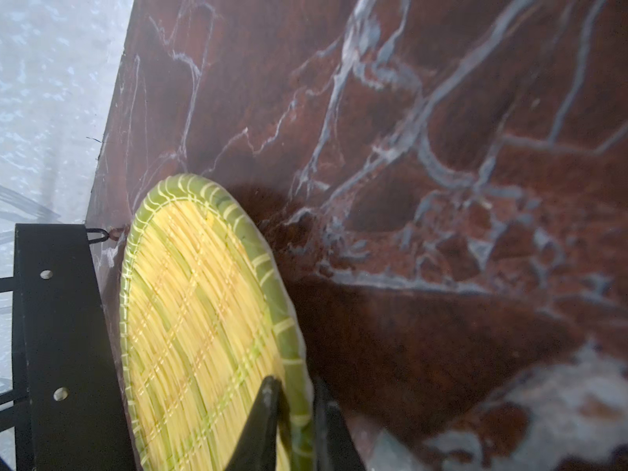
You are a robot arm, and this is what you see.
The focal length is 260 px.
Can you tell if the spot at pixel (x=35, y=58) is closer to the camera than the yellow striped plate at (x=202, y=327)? no
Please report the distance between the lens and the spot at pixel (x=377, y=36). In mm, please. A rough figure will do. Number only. 88
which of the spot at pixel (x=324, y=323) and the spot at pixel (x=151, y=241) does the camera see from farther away spot at pixel (x=151, y=241)
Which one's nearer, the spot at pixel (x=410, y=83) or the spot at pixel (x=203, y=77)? spot at pixel (x=410, y=83)
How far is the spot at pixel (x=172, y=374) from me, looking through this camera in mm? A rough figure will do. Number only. 157
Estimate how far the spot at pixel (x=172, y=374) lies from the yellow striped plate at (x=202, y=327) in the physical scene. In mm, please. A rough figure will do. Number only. 49
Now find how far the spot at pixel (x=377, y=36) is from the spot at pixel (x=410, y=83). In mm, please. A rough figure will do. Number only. 20
